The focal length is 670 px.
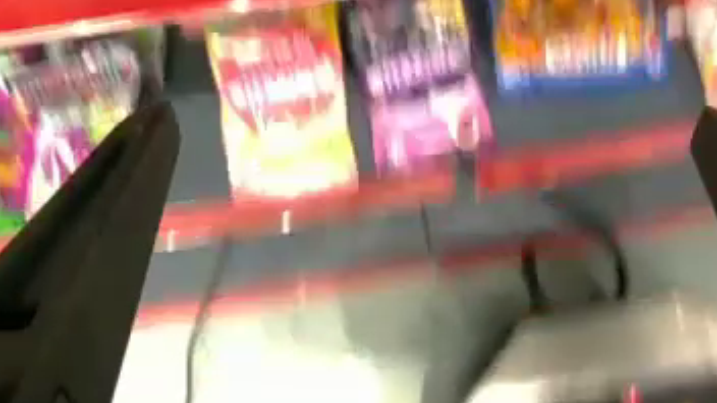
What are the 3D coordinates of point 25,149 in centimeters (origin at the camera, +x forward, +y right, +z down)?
(58.8, -28.6, -4.5)

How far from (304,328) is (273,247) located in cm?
14.4

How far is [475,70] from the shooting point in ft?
1.96

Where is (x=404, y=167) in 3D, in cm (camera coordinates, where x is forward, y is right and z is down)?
(58.7, 4.0, -2.9)

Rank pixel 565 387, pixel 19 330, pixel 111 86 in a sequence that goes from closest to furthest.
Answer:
pixel 19 330 < pixel 111 86 < pixel 565 387

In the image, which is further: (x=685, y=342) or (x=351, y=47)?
(x=685, y=342)

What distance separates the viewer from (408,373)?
1.04m

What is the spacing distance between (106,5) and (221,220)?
0.41 metres

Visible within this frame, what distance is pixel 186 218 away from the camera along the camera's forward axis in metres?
0.60

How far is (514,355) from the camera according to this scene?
2.915 ft

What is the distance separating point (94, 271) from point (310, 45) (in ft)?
1.65

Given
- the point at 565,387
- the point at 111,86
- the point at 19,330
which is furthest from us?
the point at 565,387

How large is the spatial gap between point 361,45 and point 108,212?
1.723 ft

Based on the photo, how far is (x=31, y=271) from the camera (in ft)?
0.29

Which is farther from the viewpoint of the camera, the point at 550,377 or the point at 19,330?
the point at 550,377

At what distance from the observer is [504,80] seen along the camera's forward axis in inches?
23.10

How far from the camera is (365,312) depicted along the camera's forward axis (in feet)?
3.40

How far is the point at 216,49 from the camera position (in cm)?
57.8

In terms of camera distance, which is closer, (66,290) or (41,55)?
(66,290)

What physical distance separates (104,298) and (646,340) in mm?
898

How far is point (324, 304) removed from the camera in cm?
103.6

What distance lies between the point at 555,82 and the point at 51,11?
466 mm

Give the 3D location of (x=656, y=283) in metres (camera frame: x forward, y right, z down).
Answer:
(1.090, 0.491, 0.136)
